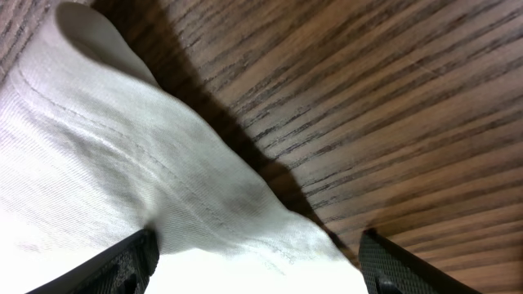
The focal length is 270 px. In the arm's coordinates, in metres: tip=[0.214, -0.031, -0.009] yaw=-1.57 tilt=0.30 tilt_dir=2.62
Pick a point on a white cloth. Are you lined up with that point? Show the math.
White cloth: pixel (117, 163)
Where the gripper would land: (258, 243)
Gap right in the image ≈ -0.041 m
Gap up in the image ≈ 0.034 m
Image right, in the arm's axes = (cos(yaw), sin(yaw)) = (cos(-1.57), sin(-1.57)) = (0.001, -1.000)
Image up, in the arm's axes = (-sin(yaw), cos(yaw)) = (1.000, 0.001)
Move = gap right · image right + gap up · image up = -0.041 · (0.001, -1.000) + 0.034 · (1.000, 0.001) = (0.034, 0.041) m
Target = tip + move = (0.214, -0.031) + (0.034, 0.041) = (0.248, 0.010) m
Distance to move = √(0.034² + 0.041²) = 0.053 m
Lined up (within 0.02 m)? 0.053 ≥ 0.02, so no
